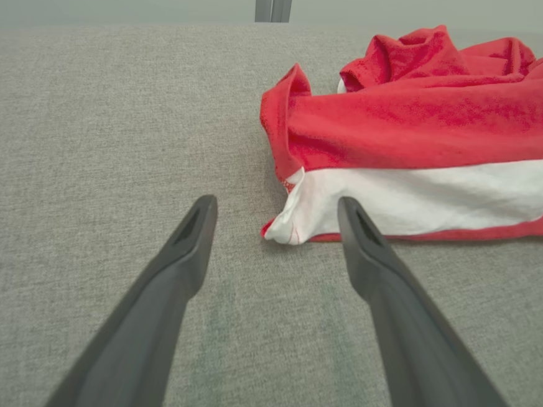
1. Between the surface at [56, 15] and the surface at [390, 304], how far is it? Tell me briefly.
Approximately 0.711 metres.
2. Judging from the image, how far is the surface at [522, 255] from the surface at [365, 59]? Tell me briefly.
Close to 0.157 metres.
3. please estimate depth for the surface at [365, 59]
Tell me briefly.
Roughly 0.209 metres from the viewpoint.
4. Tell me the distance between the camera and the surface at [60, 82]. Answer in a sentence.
That's 0.218 metres.
